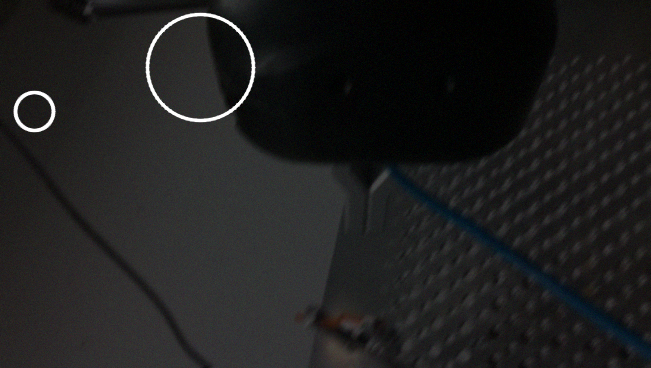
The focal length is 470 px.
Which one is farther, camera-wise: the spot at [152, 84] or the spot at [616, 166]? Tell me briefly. The spot at [152, 84] is deeper.
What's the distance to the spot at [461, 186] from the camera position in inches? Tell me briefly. Somewhere near 15.4 inches.
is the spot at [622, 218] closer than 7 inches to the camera no
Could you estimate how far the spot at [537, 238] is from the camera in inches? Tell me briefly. 13.9 inches from the camera.
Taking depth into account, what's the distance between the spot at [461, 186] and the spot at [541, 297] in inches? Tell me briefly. I get 4.2 inches.
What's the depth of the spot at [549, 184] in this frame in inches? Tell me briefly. Approximately 14.5 inches.
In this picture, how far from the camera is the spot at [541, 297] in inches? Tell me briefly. Roughly 13.1 inches.
